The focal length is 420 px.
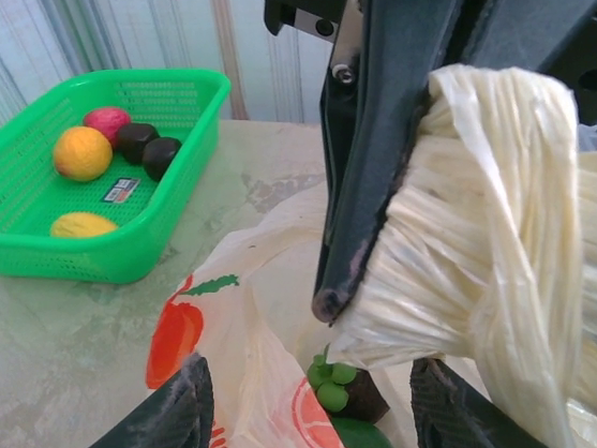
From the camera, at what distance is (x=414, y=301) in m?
0.08

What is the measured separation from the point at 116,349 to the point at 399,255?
38.5cm

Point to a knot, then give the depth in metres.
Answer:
(512, 222), 0.068 metres

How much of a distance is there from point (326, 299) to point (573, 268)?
44mm

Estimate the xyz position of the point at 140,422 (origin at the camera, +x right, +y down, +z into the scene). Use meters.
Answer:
(-0.026, 0.033, 0.069)

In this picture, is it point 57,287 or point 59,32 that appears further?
point 59,32

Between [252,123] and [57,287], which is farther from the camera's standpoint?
[252,123]

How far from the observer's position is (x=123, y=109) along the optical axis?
2.186 ft

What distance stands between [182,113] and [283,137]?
0.533 ft

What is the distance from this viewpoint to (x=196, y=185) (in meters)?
0.58

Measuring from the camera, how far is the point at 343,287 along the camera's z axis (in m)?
0.08

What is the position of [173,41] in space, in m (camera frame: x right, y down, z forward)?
(-0.211, -0.307, 0.705)

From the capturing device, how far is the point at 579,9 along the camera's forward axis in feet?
0.23

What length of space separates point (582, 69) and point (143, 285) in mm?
432

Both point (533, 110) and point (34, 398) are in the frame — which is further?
point (34, 398)

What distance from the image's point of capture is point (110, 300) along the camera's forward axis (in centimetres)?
43.8

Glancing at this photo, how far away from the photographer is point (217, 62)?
28.16 inches

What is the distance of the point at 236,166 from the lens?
60.6 cm
